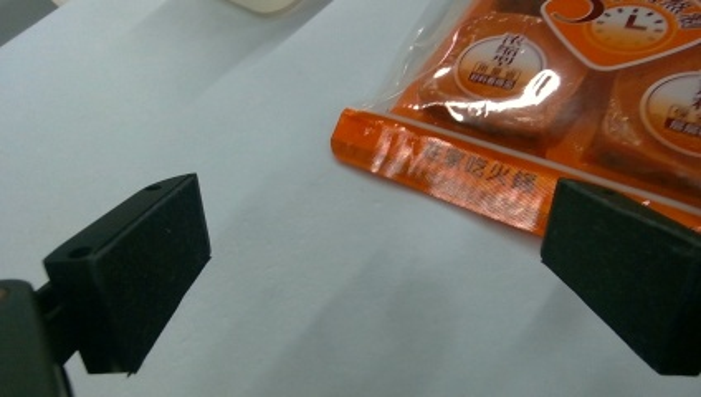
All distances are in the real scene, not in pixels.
the spot at (559, 217) / the spot at (387, 88) distance: 12 cm
the spot at (475, 196) / the spot at (270, 80) distance: 14 cm
the spot at (476, 113) / the spot at (528, 354) distance: 9 cm
the spot at (559, 217) depth: 9 cm
the spot at (387, 88) farther than the spot at (475, 196) by: 5 cm
viewer distance to the spot at (270, 80): 22 cm
